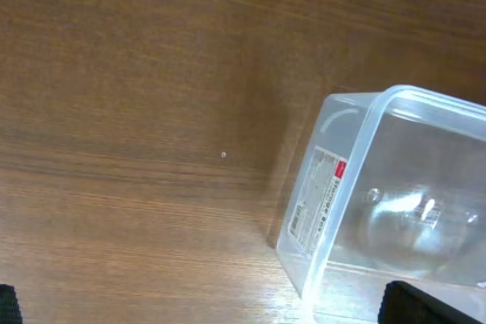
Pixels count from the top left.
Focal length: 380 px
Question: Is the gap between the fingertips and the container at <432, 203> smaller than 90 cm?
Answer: Yes

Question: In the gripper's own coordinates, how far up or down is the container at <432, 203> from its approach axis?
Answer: Down 13.2 cm

